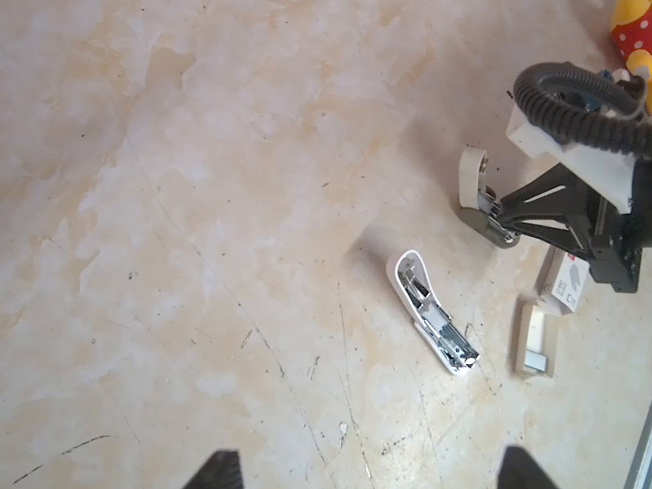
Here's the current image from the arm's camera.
**If the image is given a quarter turn clockwise, would the white stapler seen at x=434, y=314 end up above or below the printed box sleeve seen at x=565, y=284?**
Above

**In the camera's view, which way would the printed box sleeve seen at x=565, y=284 need to slide to line up with the white stapler seen at x=434, y=314: right or left?**
Left

